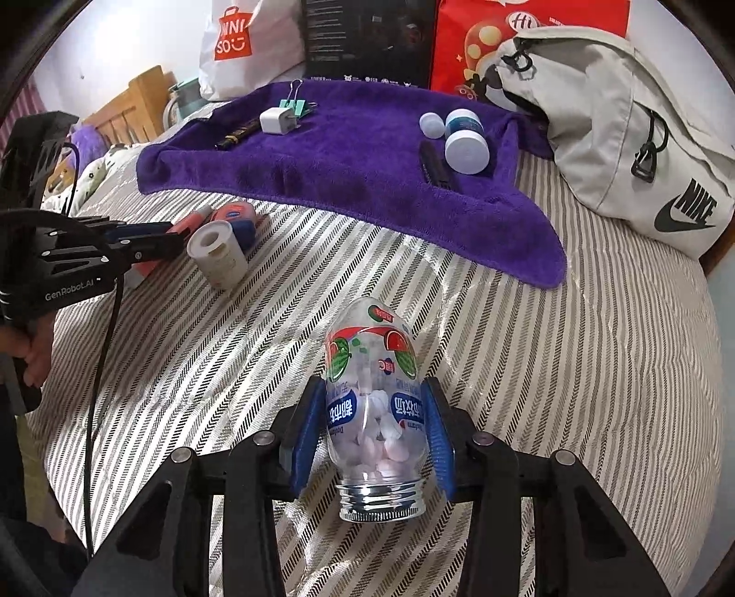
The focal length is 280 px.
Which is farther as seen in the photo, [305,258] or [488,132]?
[488,132]

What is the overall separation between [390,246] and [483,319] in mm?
70

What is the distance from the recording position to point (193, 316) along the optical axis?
5.61 inches

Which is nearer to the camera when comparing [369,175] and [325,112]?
[369,175]

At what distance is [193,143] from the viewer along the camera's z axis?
0.23 metres

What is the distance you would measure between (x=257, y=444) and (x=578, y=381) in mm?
155

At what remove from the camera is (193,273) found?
15.9 cm

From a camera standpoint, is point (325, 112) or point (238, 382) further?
point (325, 112)

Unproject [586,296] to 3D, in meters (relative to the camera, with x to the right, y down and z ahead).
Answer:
(0.144, -0.010, 0.151)

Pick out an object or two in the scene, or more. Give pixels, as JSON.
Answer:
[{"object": "clear candy bottle", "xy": [372, 386]}]

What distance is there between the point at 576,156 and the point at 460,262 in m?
0.18

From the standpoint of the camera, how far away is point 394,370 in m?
0.10

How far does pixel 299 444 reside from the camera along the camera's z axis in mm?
75

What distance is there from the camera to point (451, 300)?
0.15m

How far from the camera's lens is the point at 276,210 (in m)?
0.19

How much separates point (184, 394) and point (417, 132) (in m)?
0.29

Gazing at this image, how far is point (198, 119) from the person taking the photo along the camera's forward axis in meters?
0.22

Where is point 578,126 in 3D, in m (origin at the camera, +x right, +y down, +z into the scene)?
(0.187, -0.169, 0.164)
